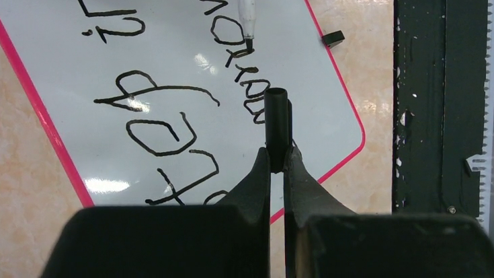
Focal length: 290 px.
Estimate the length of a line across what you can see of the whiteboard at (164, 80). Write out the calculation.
Real size ≈ 30.9 cm
Edges: (20, 80), (341, 80)
Size in pixels = 341 − 20 = 321 px
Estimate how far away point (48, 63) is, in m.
0.197
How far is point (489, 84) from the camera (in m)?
0.387
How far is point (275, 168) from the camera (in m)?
0.111
